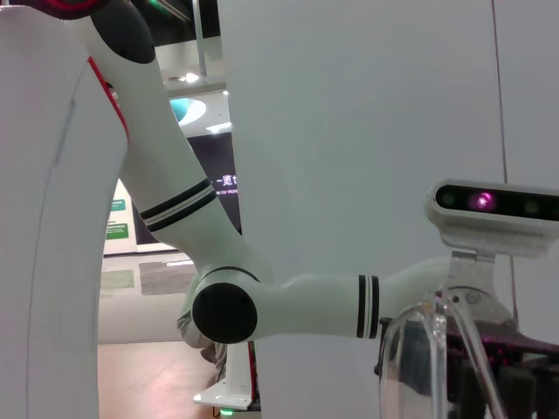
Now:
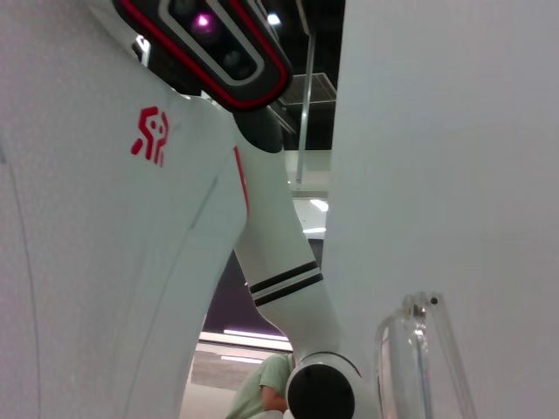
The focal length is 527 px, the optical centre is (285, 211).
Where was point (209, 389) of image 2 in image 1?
[160, 297]
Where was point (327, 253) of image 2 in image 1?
[238, 150]
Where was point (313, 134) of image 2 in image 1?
[208, 20]
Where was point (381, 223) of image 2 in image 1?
[286, 108]
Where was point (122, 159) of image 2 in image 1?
out of view
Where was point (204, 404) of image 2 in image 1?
[159, 311]
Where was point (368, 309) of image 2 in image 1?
[288, 197]
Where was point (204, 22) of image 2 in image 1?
out of view
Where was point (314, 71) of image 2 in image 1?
out of view
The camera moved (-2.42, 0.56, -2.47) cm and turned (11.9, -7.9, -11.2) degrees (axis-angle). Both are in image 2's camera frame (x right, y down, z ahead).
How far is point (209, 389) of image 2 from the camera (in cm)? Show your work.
In image 1: (160, 297)
Lens distortion: small
Corrected for the turn = (160, 297) rotated by (-11.9, 7.9, 11.2) degrees = (205, 390)
Parallax in x = 205 - 209 = -4 px, too small to triangulate
Estimated depth: about 373.0 cm
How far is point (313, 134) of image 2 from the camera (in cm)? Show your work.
In image 1: (208, 20)
Lens distortion: small
Corrected for the turn = (208, 20) rotated by (-11.9, 7.9, 11.2) degrees = (309, 133)
Parallax in x = 309 - 313 = -4 px, too small to triangulate
Estimated depth: about 376.9 cm
